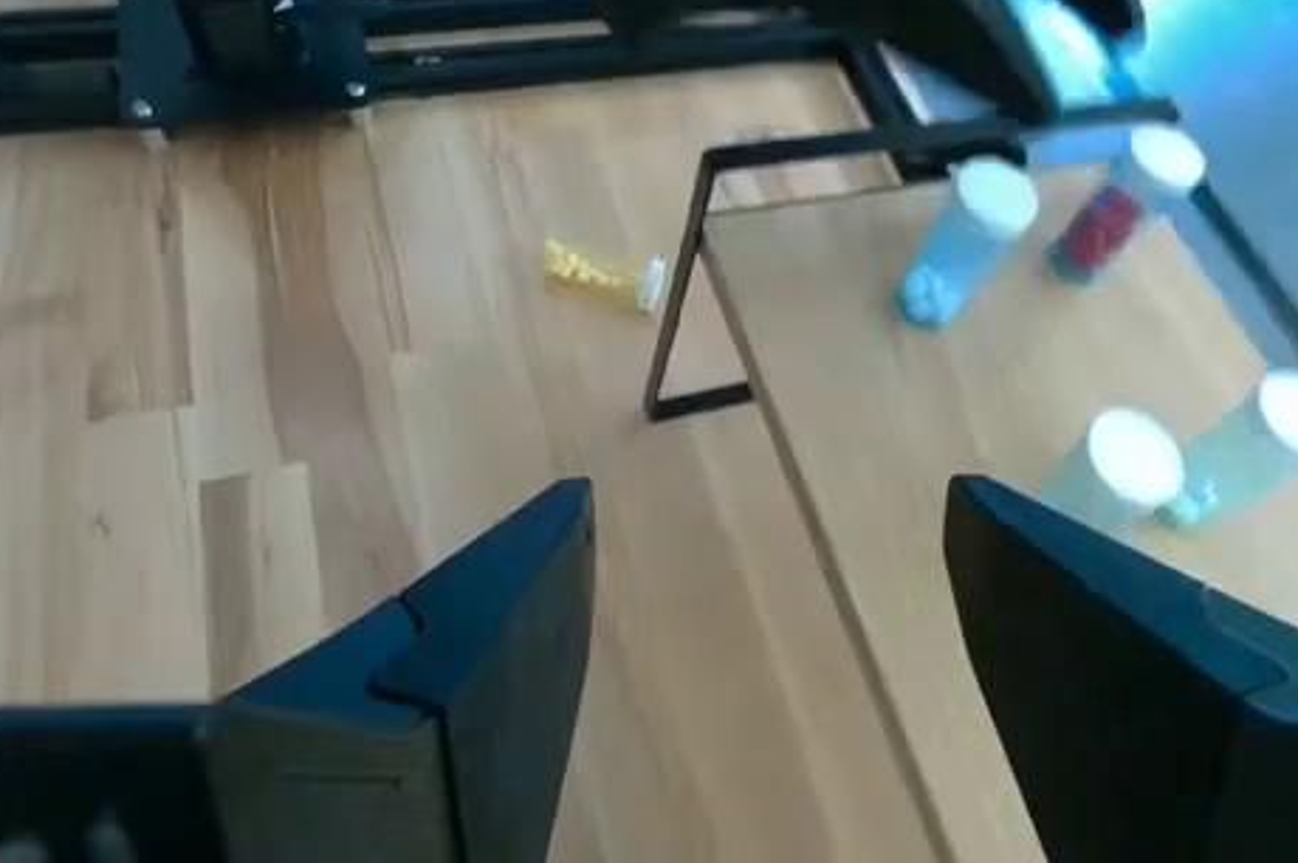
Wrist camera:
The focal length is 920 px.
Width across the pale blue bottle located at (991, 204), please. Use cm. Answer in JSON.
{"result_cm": 2.3}
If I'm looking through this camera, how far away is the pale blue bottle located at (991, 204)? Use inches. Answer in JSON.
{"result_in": 10.9}
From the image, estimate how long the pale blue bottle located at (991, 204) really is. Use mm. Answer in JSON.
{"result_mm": 62}
